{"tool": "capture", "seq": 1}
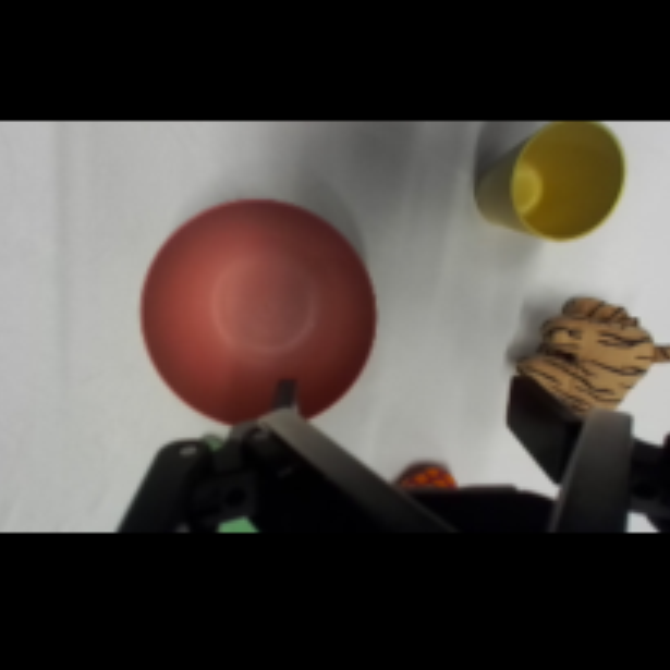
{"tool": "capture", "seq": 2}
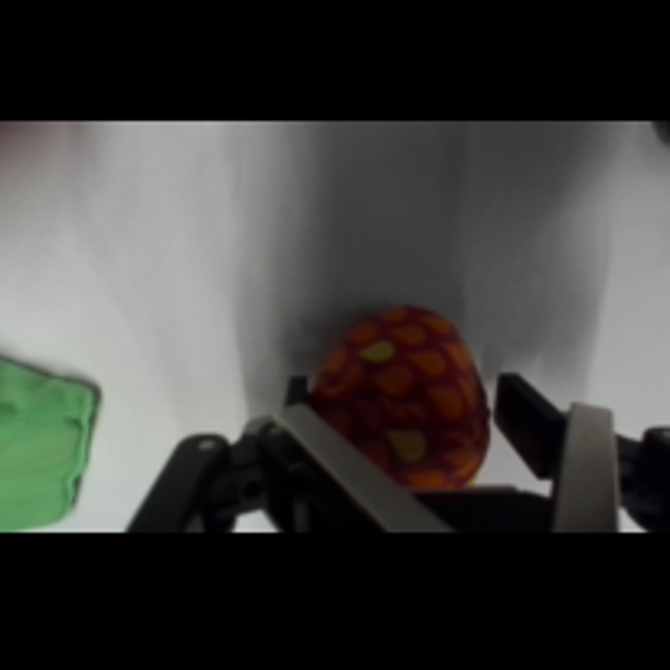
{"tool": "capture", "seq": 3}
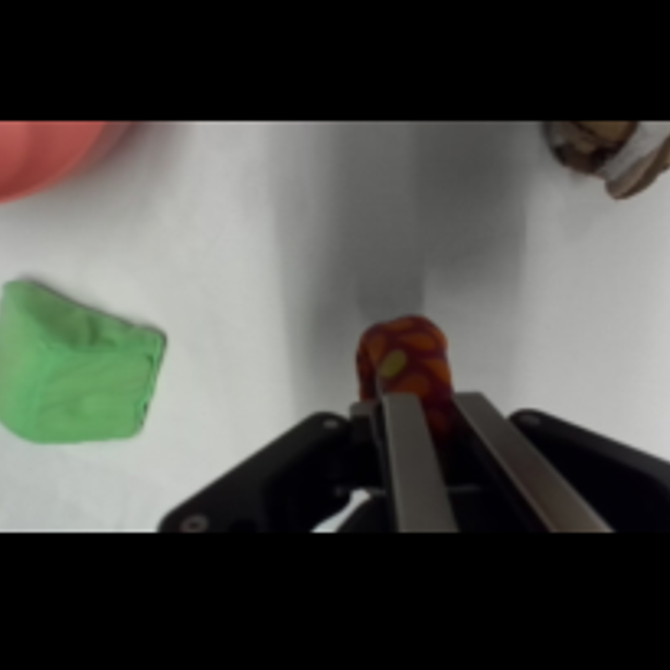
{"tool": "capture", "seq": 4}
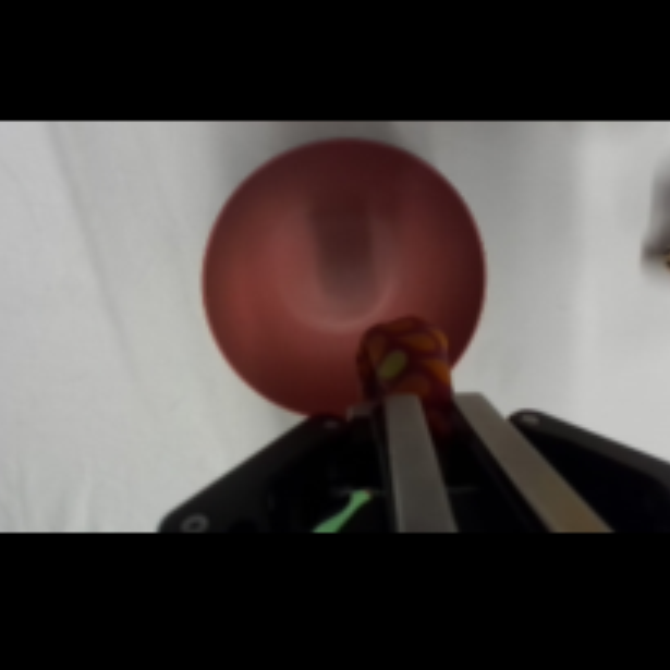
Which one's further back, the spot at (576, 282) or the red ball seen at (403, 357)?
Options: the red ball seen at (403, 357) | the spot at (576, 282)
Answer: the spot at (576, 282)
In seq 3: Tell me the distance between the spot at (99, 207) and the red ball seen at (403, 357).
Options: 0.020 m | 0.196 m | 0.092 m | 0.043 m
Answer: 0.196 m
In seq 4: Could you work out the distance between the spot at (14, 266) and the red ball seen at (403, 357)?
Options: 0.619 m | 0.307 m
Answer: 0.307 m
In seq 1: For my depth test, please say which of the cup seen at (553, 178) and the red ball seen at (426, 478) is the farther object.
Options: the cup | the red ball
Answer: the red ball
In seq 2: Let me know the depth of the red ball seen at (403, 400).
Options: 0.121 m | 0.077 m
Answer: 0.121 m
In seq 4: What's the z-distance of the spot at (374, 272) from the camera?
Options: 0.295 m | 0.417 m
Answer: 0.295 m
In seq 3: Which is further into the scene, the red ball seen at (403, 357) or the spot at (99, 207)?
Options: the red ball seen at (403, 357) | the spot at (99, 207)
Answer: the spot at (99, 207)
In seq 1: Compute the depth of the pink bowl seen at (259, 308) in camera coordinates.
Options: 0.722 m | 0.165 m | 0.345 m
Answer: 0.345 m
